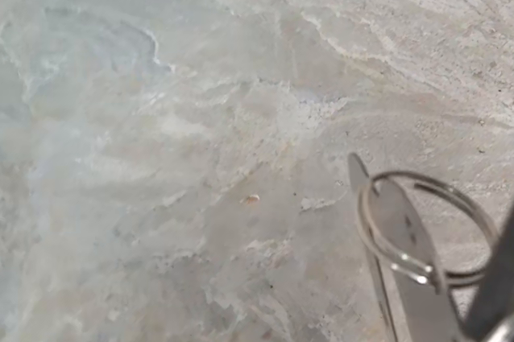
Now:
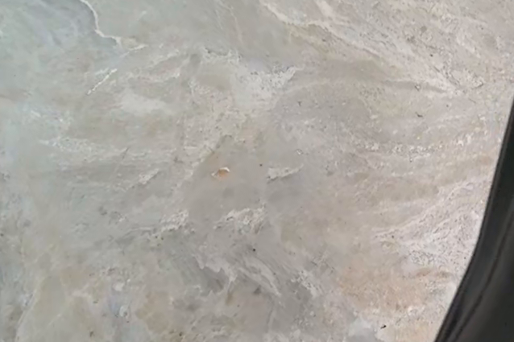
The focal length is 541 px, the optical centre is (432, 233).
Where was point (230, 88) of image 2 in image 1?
[276, 115]
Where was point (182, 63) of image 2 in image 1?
[231, 90]
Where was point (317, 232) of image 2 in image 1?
[346, 272]
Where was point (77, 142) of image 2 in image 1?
[109, 160]
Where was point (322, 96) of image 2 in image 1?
[373, 127]
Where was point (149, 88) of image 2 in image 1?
[193, 113]
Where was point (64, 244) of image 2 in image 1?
[68, 263]
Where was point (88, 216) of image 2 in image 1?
[100, 236]
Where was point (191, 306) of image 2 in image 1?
out of view
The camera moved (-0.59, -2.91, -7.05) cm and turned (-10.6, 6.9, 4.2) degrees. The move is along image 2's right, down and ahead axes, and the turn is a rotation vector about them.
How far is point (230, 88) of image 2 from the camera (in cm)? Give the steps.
Match in image 1: (276, 115)
Lens distortion: small, but non-square pixels can throw off triangulation
Depth ≈ 40.1 cm
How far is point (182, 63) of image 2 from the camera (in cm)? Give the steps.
Match in image 1: (231, 90)
Lens distortion: small, but non-square pixels can throw off triangulation
Depth ≈ 41.1 cm
